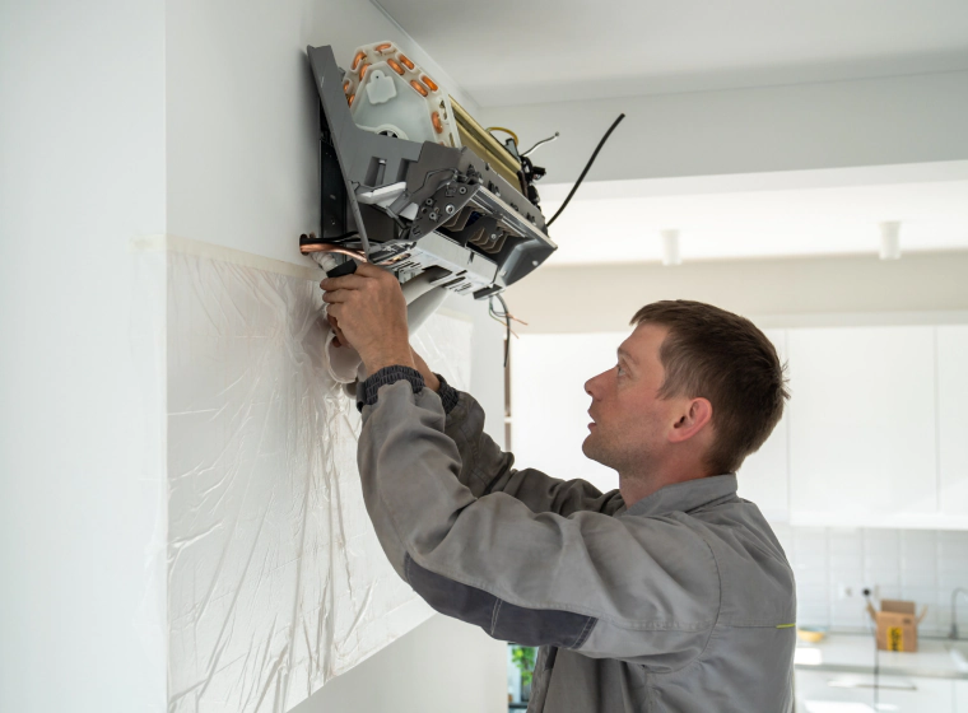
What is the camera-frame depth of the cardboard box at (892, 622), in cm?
344.9
